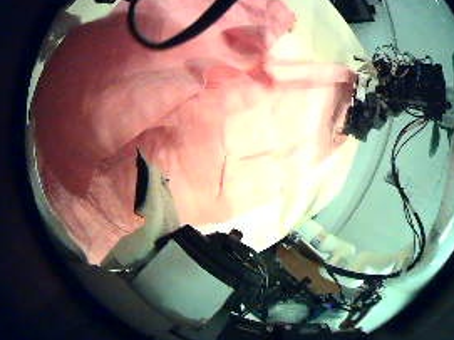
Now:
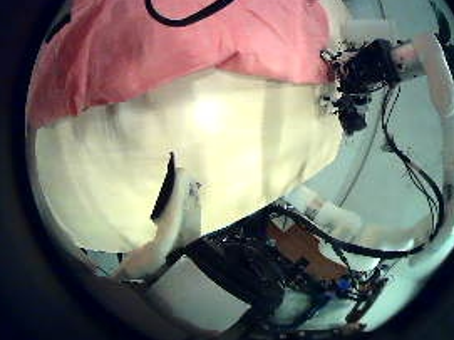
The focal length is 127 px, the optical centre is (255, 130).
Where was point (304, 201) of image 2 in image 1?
[311, 234]
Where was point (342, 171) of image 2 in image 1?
[347, 196]
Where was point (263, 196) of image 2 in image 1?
[280, 234]
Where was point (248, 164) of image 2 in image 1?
[275, 220]
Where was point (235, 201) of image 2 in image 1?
[260, 242]
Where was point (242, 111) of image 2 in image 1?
[277, 194]
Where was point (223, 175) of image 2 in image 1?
[257, 230]
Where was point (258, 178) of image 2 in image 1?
[279, 225]
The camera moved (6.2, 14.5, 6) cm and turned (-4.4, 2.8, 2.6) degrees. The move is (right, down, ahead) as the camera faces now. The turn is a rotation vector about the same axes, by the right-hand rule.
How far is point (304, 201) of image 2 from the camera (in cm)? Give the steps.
In image 1: (311, 234)
Lens distortion: too large to triangulate
Depth by eye ≈ 40.0 cm
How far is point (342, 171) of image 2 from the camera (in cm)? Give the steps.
In image 1: (347, 196)
Lens distortion: too large to triangulate
Depth by eye ≈ 100.8 cm
